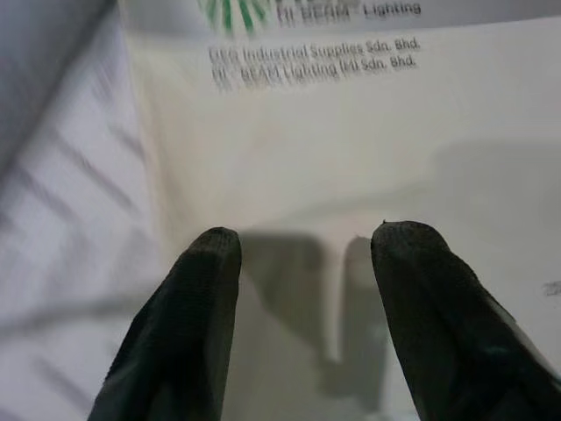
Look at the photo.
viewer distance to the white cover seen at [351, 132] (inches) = 4.8
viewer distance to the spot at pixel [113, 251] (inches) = 4.1
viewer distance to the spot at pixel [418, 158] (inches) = 4.9
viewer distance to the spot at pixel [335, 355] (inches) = 4.4
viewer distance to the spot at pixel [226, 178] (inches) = 4.4
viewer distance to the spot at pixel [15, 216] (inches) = 3.9
